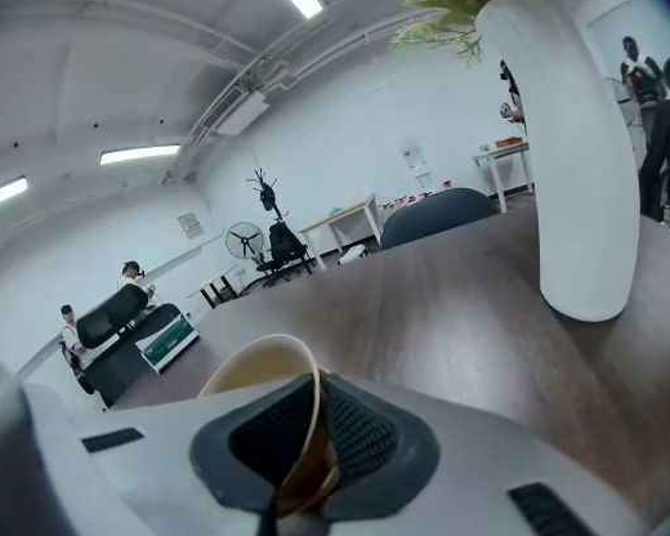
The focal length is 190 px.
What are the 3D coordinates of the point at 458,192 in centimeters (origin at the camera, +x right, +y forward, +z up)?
(41.9, 58.7, 25.8)

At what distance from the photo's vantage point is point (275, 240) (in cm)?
357.3

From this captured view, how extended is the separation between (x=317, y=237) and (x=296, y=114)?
2120mm

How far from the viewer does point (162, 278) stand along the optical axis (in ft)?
8.77

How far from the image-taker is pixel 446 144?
2.23 m

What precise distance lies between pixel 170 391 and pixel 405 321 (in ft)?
1.46

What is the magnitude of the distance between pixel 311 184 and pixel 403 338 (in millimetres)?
3301

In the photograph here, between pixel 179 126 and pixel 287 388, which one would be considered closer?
pixel 287 388

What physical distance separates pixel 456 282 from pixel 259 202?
3.87 metres

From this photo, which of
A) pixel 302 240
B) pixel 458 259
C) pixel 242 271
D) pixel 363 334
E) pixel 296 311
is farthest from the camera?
pixel 242 271

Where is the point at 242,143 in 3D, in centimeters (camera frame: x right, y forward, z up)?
(-168.9, 309.5, 235.3)

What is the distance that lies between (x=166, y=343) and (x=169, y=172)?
12.936 feet

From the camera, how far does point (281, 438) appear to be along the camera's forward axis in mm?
70

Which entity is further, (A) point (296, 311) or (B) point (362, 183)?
(B) point (362, 183)

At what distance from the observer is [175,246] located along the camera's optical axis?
3002 mm

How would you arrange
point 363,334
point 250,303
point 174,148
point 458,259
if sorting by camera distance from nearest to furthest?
point 363,334, point 458,259, point 250,303, point 174,148

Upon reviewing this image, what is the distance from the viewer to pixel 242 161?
127.88 inches

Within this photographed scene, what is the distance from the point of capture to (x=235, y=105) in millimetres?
2120

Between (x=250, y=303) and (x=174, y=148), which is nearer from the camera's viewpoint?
(x=250, y=303)

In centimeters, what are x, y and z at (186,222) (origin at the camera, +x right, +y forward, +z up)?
(-298.1, 328.1, 95.7)

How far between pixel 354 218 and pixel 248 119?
2.40m

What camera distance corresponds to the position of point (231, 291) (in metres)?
2.97

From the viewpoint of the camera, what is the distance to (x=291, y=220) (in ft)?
11.49
